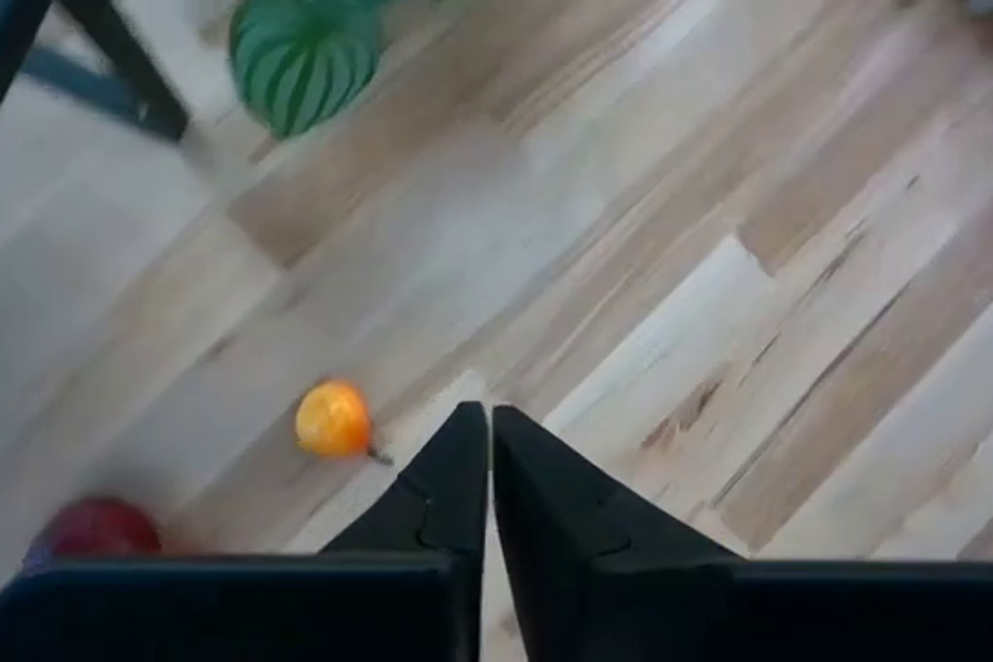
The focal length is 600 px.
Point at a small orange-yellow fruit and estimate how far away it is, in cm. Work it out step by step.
Location: (335, 431)
Endpoints: (333, 379), (333, 455)
Apparent size = 455 - 379 = 76 px
True size ~ 3.2 cm
Depth = focal length * true size / apparent size = 600 * 3.2 / 76 = 25.3 cm
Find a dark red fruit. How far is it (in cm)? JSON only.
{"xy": [102, 526], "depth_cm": 22.7}
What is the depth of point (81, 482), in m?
0.26
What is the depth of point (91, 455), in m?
0.26
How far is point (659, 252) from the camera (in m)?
0.29
